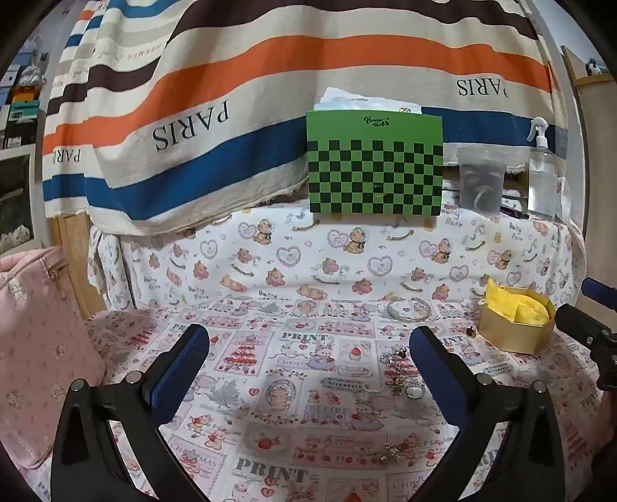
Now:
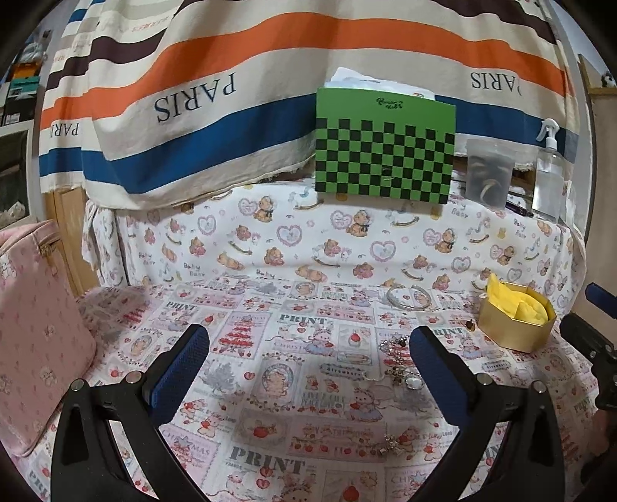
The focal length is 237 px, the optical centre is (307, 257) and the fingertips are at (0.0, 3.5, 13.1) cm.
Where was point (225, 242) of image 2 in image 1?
[227, 265]
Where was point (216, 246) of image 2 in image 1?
[219, 269]
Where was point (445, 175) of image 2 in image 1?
[436, 187]
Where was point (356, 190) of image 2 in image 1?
[349, 208]
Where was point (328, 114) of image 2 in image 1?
[318, 136]
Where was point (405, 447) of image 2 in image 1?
[406, 454]
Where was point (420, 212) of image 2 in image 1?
[414, 225]
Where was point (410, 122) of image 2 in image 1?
[398, 138]
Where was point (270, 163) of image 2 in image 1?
[266, 187]
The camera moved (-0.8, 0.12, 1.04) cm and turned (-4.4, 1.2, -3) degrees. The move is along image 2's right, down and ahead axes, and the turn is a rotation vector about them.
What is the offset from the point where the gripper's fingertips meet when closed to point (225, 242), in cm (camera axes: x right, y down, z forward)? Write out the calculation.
In image 1: (227, 265)
Lens distortion: small
Without the rotation = (227, 265) rotated by (4.4, -1.2, 3) degrees = (222, 242)
Shift in x = 222 - 225 = -3 px, too small to triangulate
Depth ≈ 34.9 cm
Right of the camera ≈ -12.5 cm
Down from the camera ≈ -2.3 cm
Offset = (right, down, depth) - fingertips = (-12.5, -2.3, 34.9) - (0.0, 3.5, 13.1) = (-12.5, -5.8, 21.8) cm
Between the fingers? no
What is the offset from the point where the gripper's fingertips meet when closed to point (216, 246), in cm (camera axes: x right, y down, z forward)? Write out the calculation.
In image 1: (219, 269)
Lens distortion: small
Without the rotation = (219, 269) rotated by (4.4, -1.2, 3) degrees = (213, 246)
Shift in x = 213 - 216 = -3 px, too small to triangulate
Depth ≈ 35.2 cm
Right of the camera ≈ -14.2 cm
Down from the camera ≈ -1.8 cm
Offset = (right, down, depth) - fingertips = (-14.2, -1.8, 35.2) - (0.0, 3.5, 13.1) = (-14.2, -5.3, 22.1) cm
Between the fingers? no
